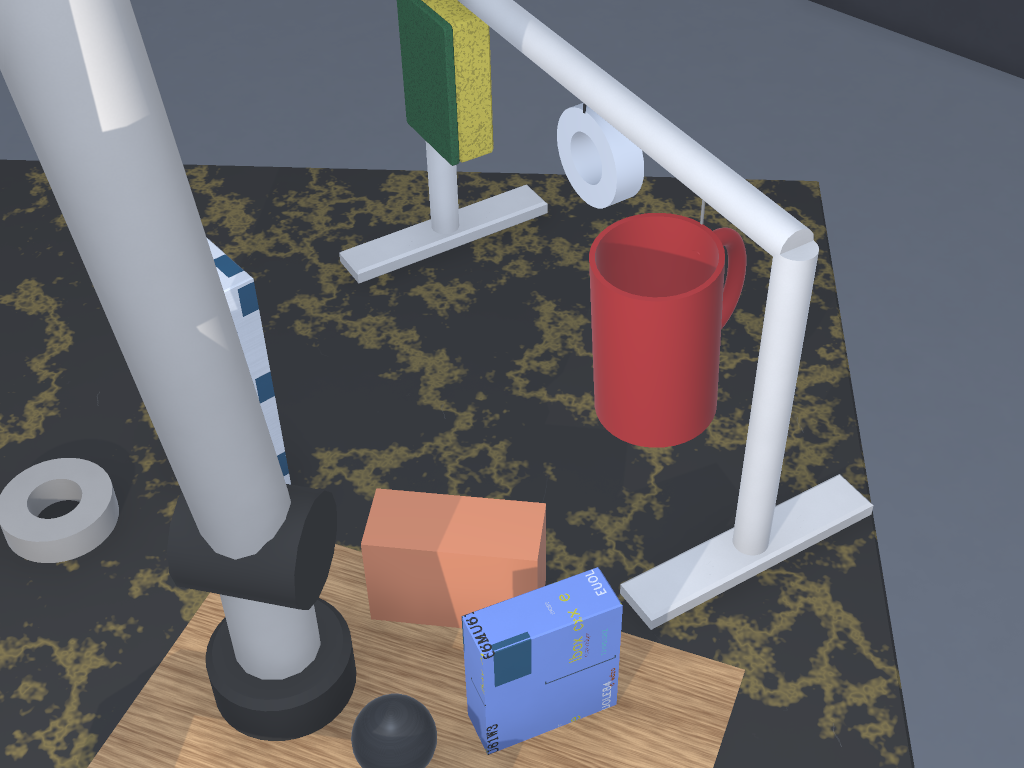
camera depth of the mug at column 660, row 335 ... 68.7 cm
foreground pick, the box at column 542, row 659 vs the spot at column 455, row 128 ... the box at column 542, row 659
the spot at column 139, row 36 distance from lens ... 42.8 cm
measured depth of the spot at column 406, row 162 ... 264.5 cm
more remote of the spot at column 661, row 349 and the spot at column 434, row 192 ... the spot at column 434, row 192
the spot at column 879, row 392 depth (from camera) ... 215.5 cm
estimated depth of the spot at column 102, row 187 ... 44.7 cm
